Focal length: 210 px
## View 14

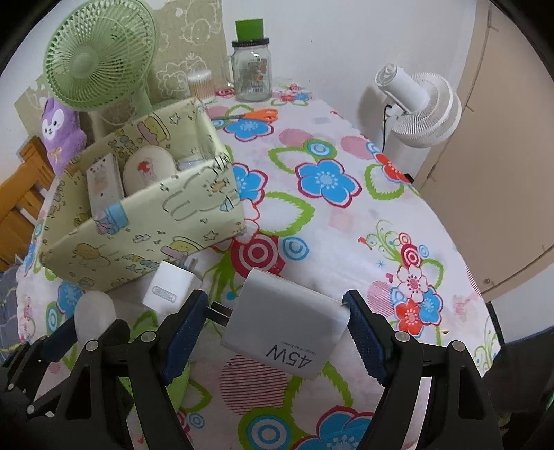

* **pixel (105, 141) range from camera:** 181 millimetres
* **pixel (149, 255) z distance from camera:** 171 millimetres
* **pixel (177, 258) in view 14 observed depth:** 198 millimetres
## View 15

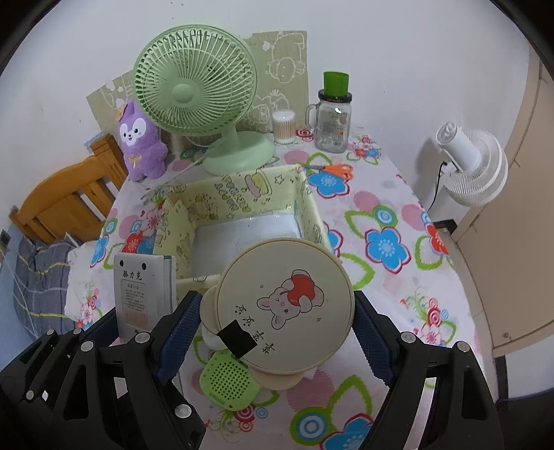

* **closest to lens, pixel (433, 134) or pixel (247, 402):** Pixel (247, 402)
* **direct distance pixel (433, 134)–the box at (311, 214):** 724 millimetres
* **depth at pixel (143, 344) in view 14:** 64 millimetres
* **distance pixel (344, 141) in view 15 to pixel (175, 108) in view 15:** 352 millimetres
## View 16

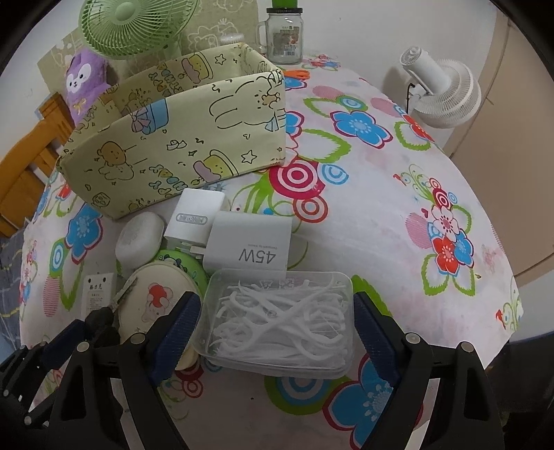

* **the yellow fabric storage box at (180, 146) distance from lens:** 140 millimetres
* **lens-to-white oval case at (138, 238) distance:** 149 millimetres
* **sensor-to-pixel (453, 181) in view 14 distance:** 823 millimetres
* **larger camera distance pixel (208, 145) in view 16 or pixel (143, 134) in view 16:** Pixel (208, 145) in view 16
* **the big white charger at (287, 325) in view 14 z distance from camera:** 96 millimetres
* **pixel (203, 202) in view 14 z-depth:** 155 millimetres
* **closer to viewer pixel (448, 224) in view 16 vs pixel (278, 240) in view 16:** Pixel (278, 240) in view 16
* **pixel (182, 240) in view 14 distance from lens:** 178 millimetres
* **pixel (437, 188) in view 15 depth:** 562 millimetres
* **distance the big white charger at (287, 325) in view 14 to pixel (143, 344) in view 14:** 66 millimetres
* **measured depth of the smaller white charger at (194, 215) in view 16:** 153 millimetres
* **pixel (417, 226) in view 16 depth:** 169 millimetres
